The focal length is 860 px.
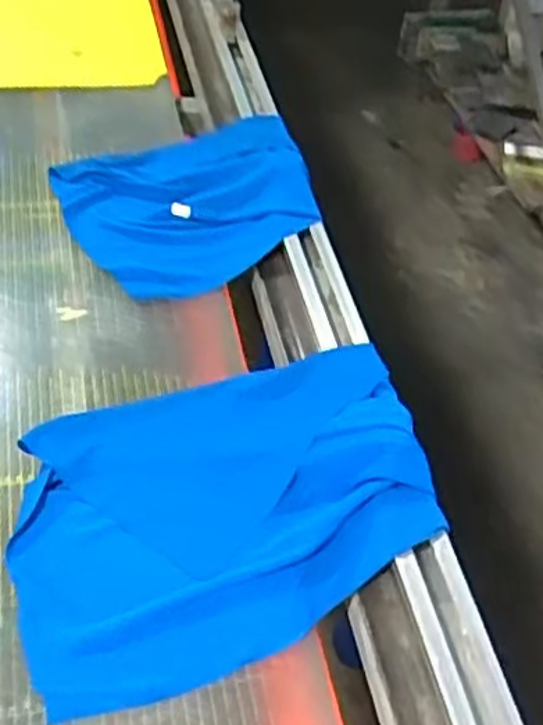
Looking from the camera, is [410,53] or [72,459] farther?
[410,53]

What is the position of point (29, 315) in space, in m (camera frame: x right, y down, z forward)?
(-0.244, -0.046, 0.866)

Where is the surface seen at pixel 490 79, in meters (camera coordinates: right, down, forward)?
(0.594, -0.762, 2.391)

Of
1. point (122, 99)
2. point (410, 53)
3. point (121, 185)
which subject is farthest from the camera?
point (410, 53)

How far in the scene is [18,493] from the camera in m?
0.715

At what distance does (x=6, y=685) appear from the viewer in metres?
0.603

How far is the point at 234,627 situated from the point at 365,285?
1.469m

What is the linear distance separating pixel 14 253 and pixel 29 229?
4.3 cm

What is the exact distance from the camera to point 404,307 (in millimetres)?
2066

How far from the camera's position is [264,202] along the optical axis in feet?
3.170

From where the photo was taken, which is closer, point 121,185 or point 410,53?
point 121,185

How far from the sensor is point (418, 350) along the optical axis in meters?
1.958

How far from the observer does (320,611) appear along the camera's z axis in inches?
26.44

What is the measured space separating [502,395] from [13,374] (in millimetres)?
1292

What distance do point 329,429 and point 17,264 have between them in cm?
40.7

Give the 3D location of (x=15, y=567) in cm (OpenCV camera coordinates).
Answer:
(-20.4, 16.3, 66.9)

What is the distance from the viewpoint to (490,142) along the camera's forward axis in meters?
2.292

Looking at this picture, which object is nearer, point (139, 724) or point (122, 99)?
point (139, 724)

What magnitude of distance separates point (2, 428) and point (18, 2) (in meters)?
0.898

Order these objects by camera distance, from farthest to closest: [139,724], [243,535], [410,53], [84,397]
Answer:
[410,53], [84,397], [243,535], [139,724]

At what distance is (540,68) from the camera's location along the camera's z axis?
7.738 feet

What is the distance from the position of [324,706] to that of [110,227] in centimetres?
56.2

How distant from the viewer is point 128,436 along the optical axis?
29.34 inches
